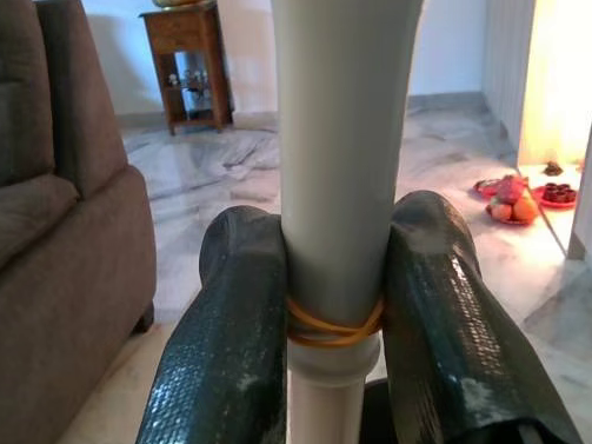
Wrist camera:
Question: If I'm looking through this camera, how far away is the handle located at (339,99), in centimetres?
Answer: 6.8 centimetres

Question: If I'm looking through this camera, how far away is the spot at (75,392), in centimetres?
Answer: 97.5 centimetres

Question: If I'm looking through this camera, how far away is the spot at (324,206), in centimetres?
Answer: 7.8 centimetres

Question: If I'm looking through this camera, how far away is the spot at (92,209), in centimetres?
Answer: 100.0 centimetres

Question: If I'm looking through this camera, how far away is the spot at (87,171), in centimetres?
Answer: 100.2 centimetres

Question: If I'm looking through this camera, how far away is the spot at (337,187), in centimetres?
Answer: 7.6 centimetres

